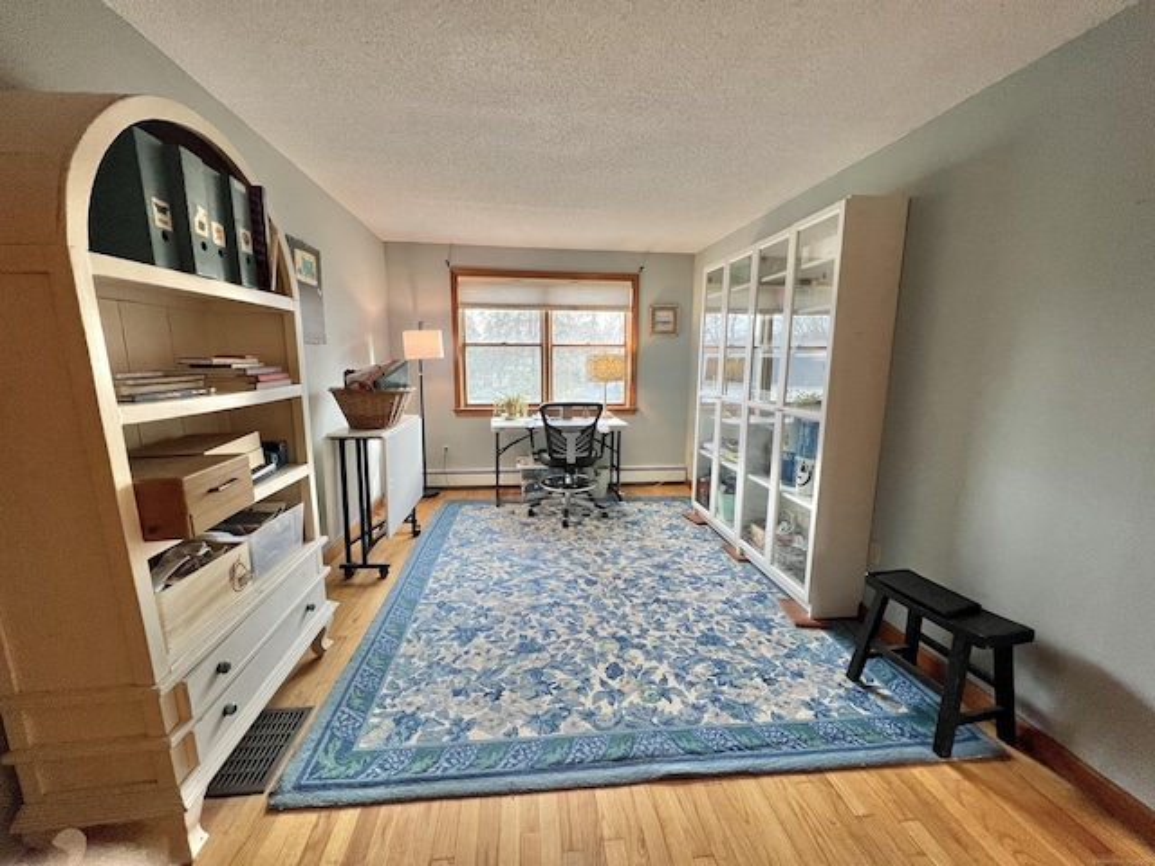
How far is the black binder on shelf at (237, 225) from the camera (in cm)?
143.6
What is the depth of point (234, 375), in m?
1.408
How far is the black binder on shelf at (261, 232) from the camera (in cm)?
154.0
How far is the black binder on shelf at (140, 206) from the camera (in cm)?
110.1
